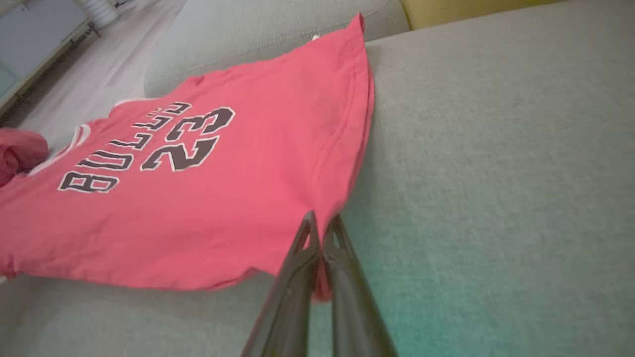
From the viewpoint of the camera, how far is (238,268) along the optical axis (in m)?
0.139

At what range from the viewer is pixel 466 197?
0.481 ft

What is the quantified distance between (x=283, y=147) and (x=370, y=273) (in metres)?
0.112

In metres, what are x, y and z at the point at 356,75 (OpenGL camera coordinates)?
(0.035, 0.110, -0.219)

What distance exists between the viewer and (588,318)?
0.106 meters

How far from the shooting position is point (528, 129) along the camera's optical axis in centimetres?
16.1

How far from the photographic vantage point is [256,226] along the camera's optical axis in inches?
6.00

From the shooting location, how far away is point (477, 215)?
0.460 feet

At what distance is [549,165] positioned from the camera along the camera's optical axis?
0.145 meters

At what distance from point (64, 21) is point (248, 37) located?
2.770 m

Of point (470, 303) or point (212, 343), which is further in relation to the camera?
point (212, 343)

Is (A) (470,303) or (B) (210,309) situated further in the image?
(B) (210,309)

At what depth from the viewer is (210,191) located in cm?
18.2

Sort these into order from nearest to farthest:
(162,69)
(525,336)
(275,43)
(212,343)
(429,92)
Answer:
(525,336), (212,343), (429,92), (275,43), (162,69)

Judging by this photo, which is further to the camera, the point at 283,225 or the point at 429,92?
the point at 429,92

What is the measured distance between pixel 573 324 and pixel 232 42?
1.835ft

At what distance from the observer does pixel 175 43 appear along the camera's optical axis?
0.504 metres

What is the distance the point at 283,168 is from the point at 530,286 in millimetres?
157

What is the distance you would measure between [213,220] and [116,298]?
3.89 inches

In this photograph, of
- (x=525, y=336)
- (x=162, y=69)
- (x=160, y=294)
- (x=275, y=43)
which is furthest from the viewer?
(x=162, y=69)

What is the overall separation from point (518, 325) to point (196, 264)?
175 millimetres

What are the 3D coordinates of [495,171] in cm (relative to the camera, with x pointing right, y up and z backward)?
(11.1, 1.7, -15.1)

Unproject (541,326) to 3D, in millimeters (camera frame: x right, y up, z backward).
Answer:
(104, -59, -109)
